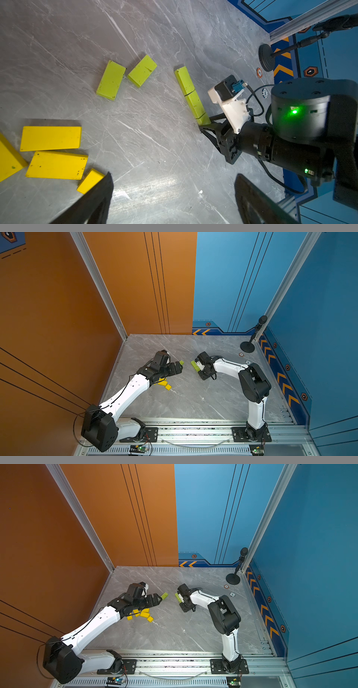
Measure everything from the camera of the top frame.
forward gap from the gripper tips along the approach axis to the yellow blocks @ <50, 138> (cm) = 7
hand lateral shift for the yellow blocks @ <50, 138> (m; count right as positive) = -0.17
